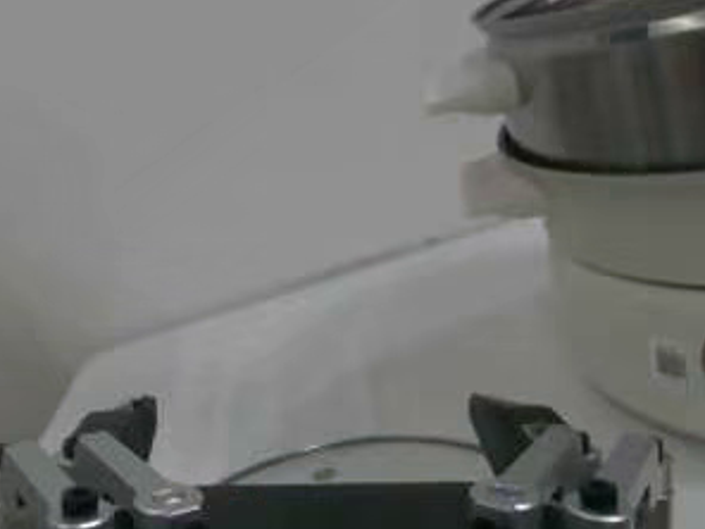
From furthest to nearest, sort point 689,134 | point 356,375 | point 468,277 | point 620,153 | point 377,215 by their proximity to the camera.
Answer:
point 377,215
point 468,277
point 356,375
point 620,153
point 689,134

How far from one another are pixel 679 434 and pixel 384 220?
0.395 metres

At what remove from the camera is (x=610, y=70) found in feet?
1.081

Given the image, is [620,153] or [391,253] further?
[391,253]

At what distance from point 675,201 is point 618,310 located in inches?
2.84

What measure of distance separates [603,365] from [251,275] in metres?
0.426

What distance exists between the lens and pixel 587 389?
1.535ft

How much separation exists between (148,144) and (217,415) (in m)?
0.289

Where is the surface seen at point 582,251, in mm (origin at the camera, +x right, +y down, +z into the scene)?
(111, -7, 399)

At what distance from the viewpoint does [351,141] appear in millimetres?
734

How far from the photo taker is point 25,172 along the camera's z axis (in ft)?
2.410

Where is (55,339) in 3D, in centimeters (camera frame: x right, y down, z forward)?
(-30.9, 7.8, 79.3)

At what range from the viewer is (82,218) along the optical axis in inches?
29.55

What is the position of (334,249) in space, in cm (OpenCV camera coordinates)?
(-2.0, -1.6, 76.8)

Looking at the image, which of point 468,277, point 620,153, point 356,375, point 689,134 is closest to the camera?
point 689,134

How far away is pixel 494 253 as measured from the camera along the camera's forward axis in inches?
27.74

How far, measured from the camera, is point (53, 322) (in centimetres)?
78.7

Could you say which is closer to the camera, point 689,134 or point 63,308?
point 689,134

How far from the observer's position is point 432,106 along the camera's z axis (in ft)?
1.318

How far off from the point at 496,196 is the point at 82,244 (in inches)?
18.86

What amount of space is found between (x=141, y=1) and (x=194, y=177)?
0.553 ft

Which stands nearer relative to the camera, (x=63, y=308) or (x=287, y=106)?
(x=287, y=106)

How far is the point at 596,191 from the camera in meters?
0.363
